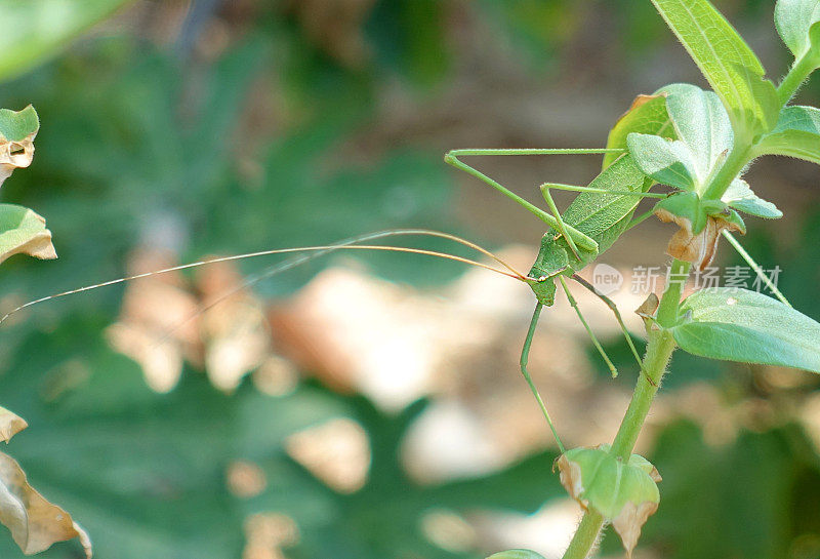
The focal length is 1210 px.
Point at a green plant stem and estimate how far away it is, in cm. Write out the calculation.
Position in the image: (638, 401)
Edge pixels: (580, 557), (689, 264)
Size in pixels = √((689 - 580)² + (557 - 264)²) = 313 px
True size ≈ 3.7 cm
Depth = focal length × true size / size in pixels = 1210 × 3.7 / 313 = 14.3 cm
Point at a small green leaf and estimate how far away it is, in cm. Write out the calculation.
Position in the image: (612, 488)
Edge pixels: (565, 452), (649, 516)
Size in pixels = √((649 - 565)² + (516 - 452)²) = 106 px
True size ≈ 1.2 cm
Depth = focal length × true size / size in pixels = 1210 × 1.2 / 106 = 13.7 cm
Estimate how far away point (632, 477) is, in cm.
14.1
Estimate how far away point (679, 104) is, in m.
0.164
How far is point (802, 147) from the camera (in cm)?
15.1
